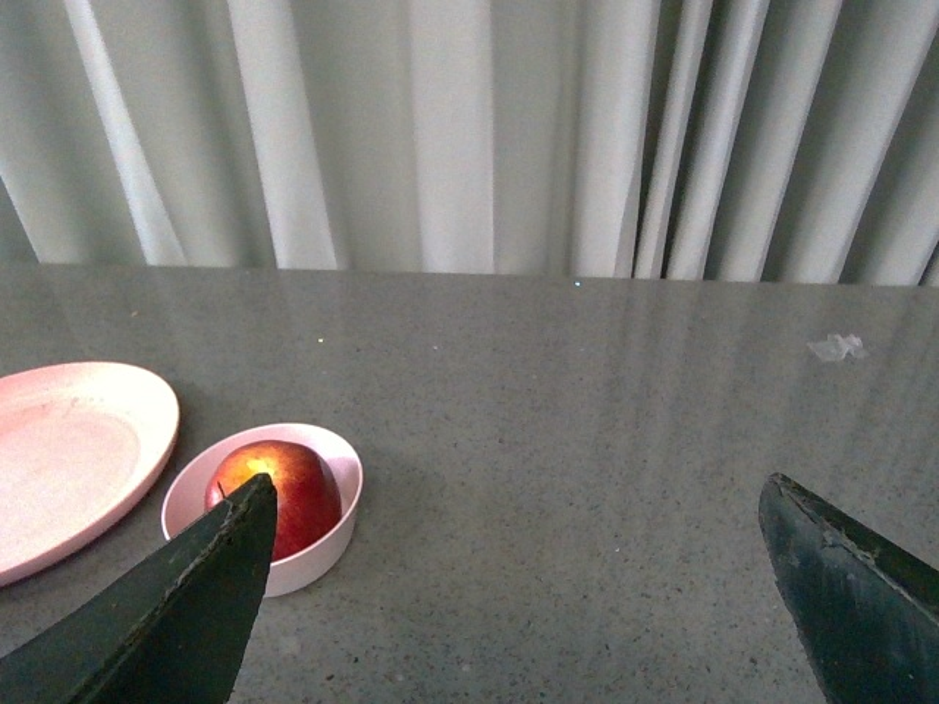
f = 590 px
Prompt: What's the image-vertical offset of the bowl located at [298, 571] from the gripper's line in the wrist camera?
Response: 0.209 metres down.

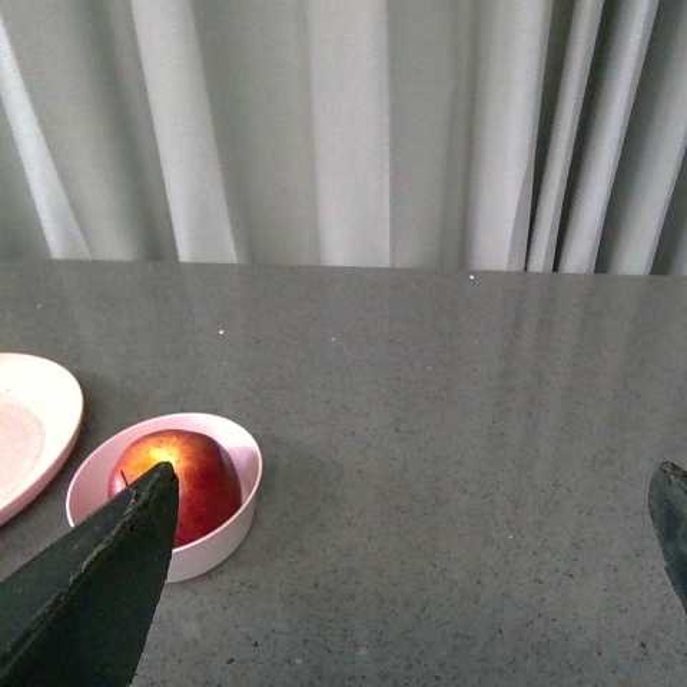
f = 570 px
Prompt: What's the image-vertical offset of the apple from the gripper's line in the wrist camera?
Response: 0.173 metres down.

